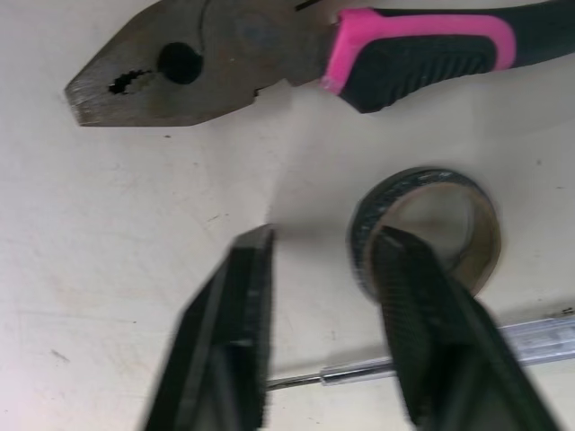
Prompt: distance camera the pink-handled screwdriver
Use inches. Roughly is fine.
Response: Not in frame

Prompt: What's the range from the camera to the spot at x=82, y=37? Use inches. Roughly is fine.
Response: About 3 in

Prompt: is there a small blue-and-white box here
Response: No

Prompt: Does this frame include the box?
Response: No

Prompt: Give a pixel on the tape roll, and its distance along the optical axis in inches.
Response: x=448, y=224, 4 in

